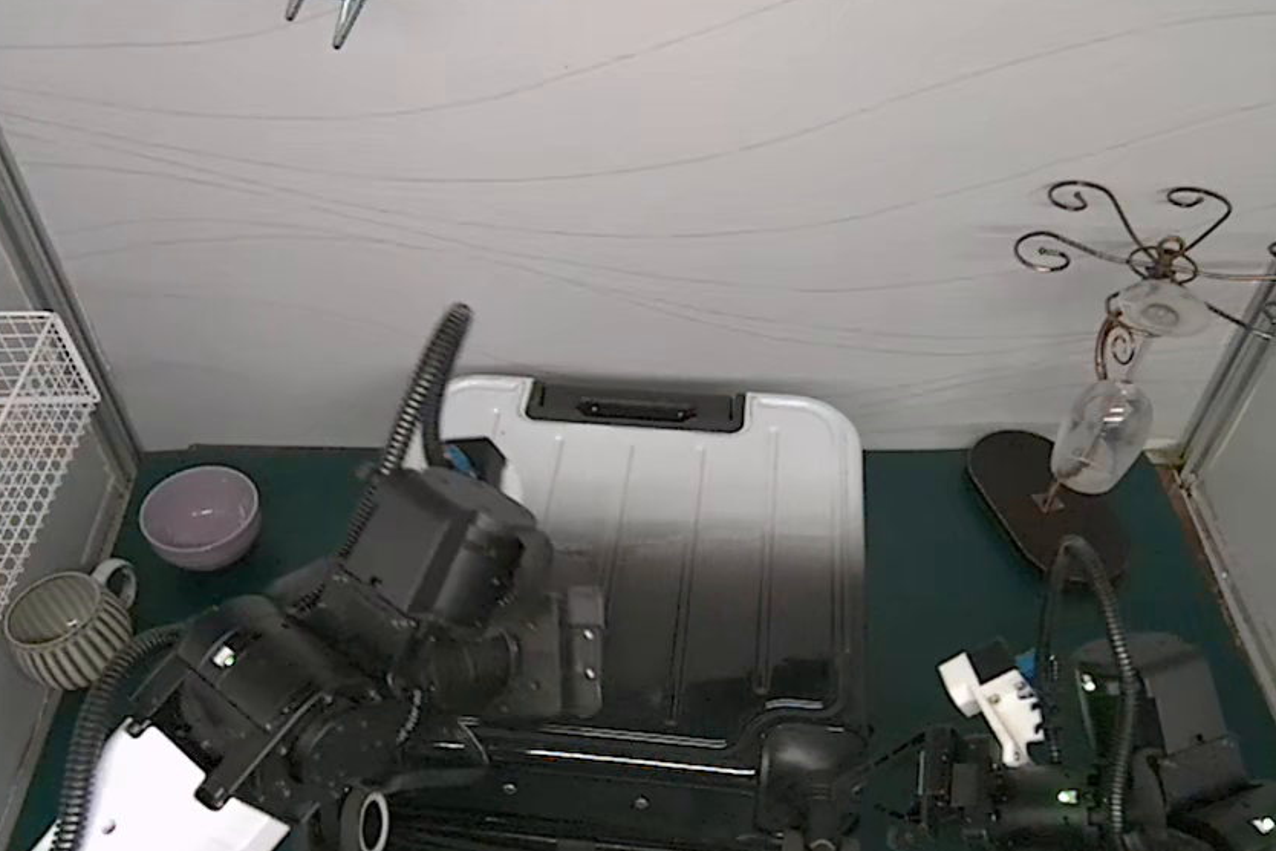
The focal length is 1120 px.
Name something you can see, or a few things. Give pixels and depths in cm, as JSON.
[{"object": "clear wine glass", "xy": [1105, 433], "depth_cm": 100.3}, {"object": "black metal hook stand", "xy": [1061, 530], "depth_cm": 116.8}]
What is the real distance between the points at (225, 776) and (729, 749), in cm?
40.9
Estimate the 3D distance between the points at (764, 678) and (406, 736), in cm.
35.4
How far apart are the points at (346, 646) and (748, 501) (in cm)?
47.9
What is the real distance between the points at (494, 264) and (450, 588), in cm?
69.0
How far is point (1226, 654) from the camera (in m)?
1.107
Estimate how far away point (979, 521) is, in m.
1.195
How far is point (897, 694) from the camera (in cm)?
78.6
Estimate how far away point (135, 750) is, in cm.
42.7
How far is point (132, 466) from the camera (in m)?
1.238
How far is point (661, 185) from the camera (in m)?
1.025
